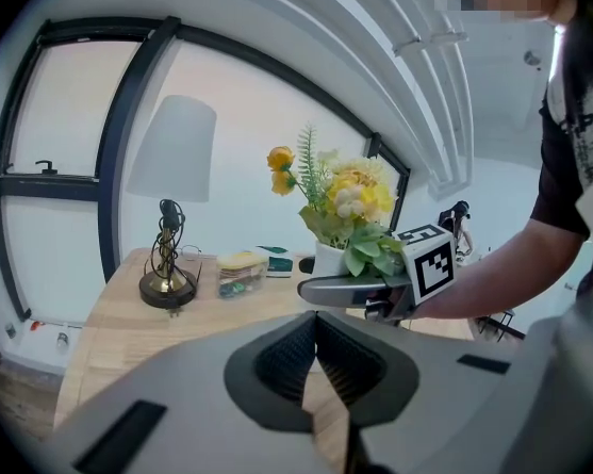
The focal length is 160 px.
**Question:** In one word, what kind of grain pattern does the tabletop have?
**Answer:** Wood

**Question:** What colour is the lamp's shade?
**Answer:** The lamp's shade is white.

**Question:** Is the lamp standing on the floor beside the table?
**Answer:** No, the lamp is standing on top of the table.

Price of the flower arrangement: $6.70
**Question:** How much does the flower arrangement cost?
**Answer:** The flower arrangement costs $6.70.

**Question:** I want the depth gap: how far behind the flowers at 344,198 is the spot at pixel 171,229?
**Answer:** 11.3 cm behind.

